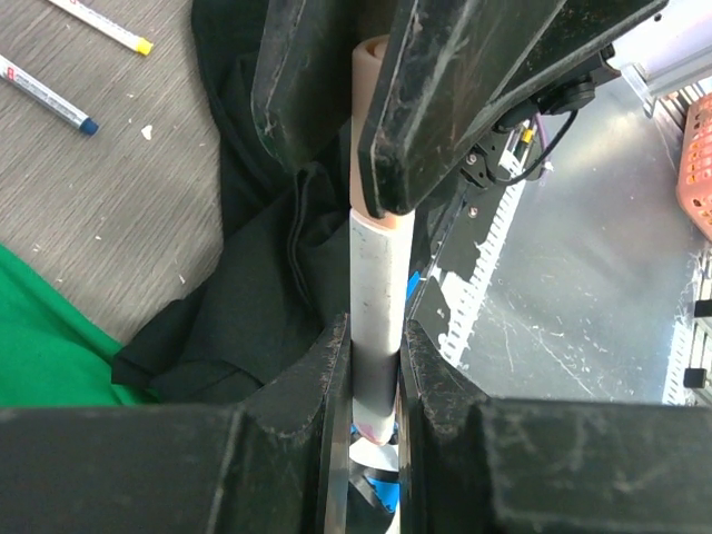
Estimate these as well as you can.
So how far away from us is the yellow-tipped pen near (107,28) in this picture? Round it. 34 centimetres.
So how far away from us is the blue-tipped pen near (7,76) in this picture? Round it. 30 centimetres.
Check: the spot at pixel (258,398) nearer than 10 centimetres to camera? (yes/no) Yes.
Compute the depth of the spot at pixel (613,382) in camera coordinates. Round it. 56 centimetres.
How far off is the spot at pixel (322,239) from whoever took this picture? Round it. 32 centimetres.
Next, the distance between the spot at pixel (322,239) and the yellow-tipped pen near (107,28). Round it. 21 centimetres.
